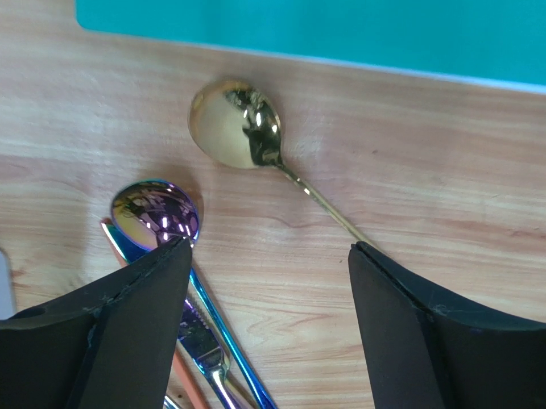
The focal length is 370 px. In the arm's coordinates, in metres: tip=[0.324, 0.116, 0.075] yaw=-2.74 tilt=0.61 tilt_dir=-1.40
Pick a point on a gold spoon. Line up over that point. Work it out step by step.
Gold spoon: at (240, 125)
Going straight down, the gripper lands at: (253, 203)
Error right in the image ≈ -0.006 m
Error up in the image ≈ 0.044 m
Image right, in the arm's axes = (cos(yaw), sin(yaw)) = (cos(-2.74), sin(-2.74)) = (-0.920, -0.391)
Image up, in the arm's axes = (-sin(yaw), cos(yaw)) = (0.391, -0.920)
Move = error right · image right + error up · image up = -0.006 · (-0.920, -0.391) + 0.044 · (0.391, -0.920) = (0.023, -0.038) m
Target = tip + move = (0.324, 0.116) + (0.023, -0.038) = (0.347, 0.078) m
Distance to move = √(0.023² + (-0.038)²) = 0.044 m
Lined up already (within 0.02 m)? 0.044 ≥ 0.02, so no
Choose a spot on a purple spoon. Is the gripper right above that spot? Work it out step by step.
Purple spoon: at (155, 213)
Going straight down, the gripper lands at: (253, 203)
Error right in the image ≈ -0.050 m
Error up in the image ≈ 0.003 m
Image right, in the arm's axes = (cos(yaw), sin(yaw)) = (cos(-2.74), sin(-2.74)) = (-0.920, -0.391)
Image up, in the arm's axes = (-sin(yaw), cos(yaw)) = (0.391, -0.920)
Move = error right · image right + error up · image up = -0.050 · (-0.920, -0.391) + 0.003 · (0.391, -0.920) = (0.047, 0.017) m
Target = tip + move = (0.324, 0.116) + (0.047, 0.017) = (0.371, 0.133) m
Distance to move = √(0.047² + 0.017²) = 0.050 m
Lined up (within 0.02 m)? 0.050 ≥ 0.02, so no
